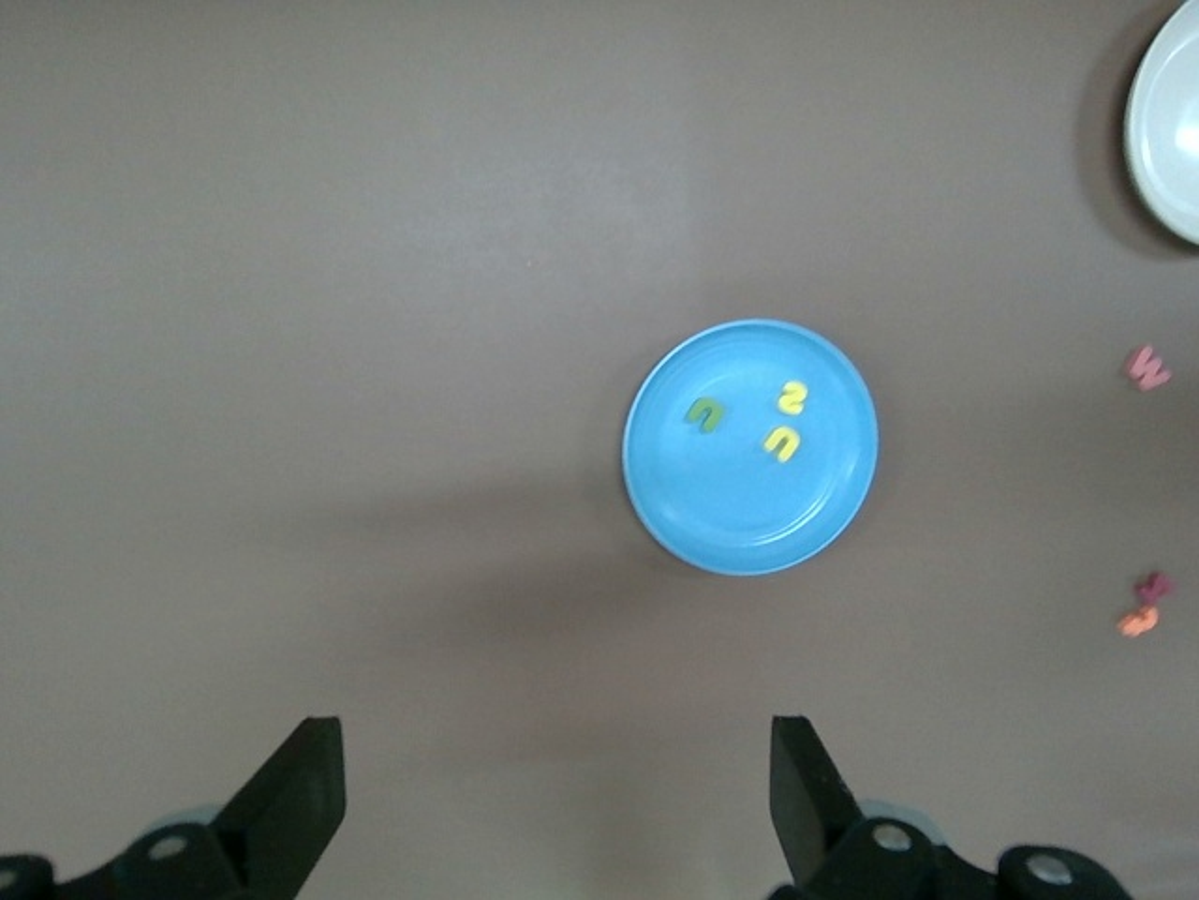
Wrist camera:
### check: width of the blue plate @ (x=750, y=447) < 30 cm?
yes

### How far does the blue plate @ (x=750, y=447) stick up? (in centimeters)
around 2.0 cm

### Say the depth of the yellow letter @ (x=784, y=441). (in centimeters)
around 57.4 cm

